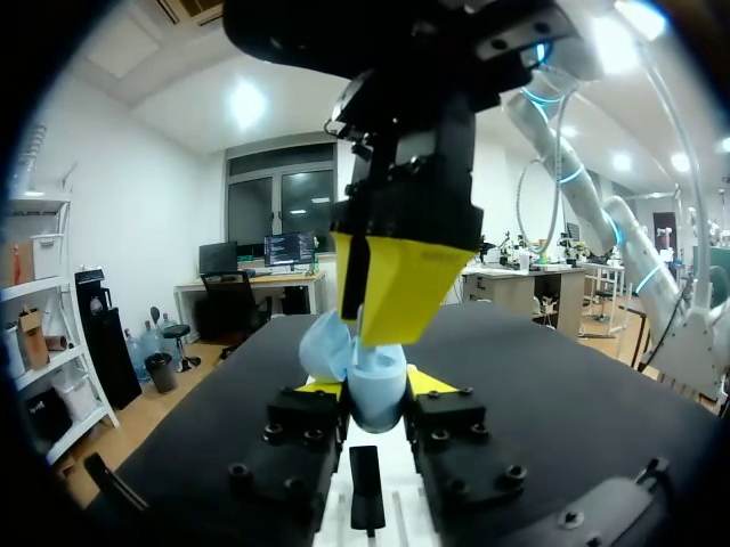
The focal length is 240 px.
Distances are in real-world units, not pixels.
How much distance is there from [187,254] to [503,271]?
3.114 m

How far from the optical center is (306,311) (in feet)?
7.129

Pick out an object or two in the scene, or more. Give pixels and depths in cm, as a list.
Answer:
- lid [325, 349]: 8.9 cm

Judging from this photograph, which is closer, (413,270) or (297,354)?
(413,270)

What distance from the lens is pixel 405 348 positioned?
1.396ft

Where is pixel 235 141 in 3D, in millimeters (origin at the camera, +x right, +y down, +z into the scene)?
(-1786, -1743, 2307)

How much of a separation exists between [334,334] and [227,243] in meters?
2.739

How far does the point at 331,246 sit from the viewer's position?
2.880 meters

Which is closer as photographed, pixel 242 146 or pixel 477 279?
pixel 477 279

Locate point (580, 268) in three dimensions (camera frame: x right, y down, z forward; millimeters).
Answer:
(1729, -86, 1485)

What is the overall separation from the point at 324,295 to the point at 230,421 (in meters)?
2.388

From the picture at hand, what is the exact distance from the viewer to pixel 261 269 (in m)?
2.365

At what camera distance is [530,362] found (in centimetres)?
30.2

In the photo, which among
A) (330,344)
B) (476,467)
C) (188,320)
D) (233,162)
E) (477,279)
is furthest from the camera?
(233,162)

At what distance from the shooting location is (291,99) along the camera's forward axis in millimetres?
1766

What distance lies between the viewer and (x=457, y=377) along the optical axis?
0.301 m

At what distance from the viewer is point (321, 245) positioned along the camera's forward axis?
2.875 meters

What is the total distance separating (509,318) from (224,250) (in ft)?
8.795
